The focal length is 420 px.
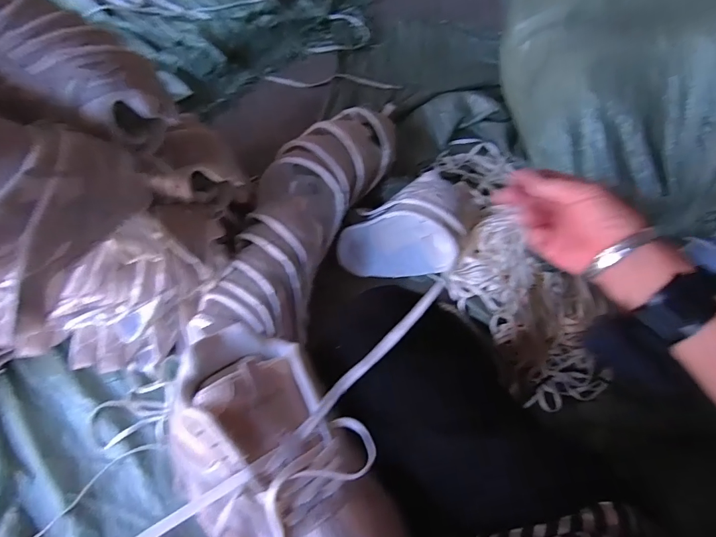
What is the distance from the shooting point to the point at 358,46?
98.1cm

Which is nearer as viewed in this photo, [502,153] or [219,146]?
[219,146]

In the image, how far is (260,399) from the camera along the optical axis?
0.320m

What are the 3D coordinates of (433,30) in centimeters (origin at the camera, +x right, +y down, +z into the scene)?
(18.6, -58.0, 99.8)

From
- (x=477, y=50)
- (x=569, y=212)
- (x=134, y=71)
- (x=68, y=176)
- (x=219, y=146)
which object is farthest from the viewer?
(x=477, y=50)

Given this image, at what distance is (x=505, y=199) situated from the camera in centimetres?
36.5

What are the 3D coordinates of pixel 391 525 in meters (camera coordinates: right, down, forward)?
(0.028, 0.203, 0.329)

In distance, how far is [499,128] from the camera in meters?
0.860

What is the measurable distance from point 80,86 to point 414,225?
52.1 centimetres

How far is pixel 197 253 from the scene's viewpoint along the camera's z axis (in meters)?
0.597

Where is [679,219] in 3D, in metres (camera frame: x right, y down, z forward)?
(0.447, -0.068, 0.535)

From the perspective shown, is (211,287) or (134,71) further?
(211,287)

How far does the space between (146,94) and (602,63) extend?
0.565m

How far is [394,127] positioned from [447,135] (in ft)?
0.372

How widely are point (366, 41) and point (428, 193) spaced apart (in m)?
0.530

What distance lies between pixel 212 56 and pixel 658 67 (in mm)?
874

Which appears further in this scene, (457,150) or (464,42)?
(464,42)

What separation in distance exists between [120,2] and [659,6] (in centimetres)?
114.4

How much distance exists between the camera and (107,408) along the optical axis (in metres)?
0.769

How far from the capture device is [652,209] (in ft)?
1.779

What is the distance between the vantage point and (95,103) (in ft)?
1.602

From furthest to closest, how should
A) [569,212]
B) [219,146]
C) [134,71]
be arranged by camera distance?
[219,146]
[134,71]
[569,212]

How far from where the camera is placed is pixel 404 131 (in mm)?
876
